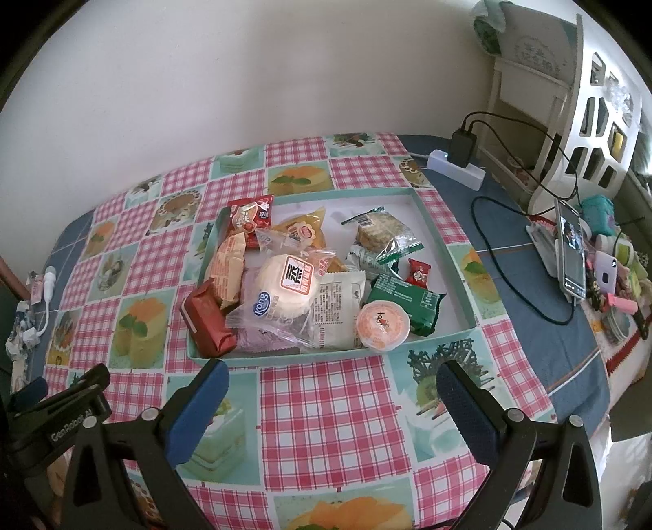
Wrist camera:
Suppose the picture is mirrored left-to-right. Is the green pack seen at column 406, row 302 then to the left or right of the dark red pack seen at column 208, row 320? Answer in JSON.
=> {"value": "left"}
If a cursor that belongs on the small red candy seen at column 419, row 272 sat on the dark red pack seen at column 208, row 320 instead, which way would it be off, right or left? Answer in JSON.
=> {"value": "left"}
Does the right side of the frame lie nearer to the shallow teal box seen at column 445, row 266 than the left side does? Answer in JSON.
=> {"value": "yes"}
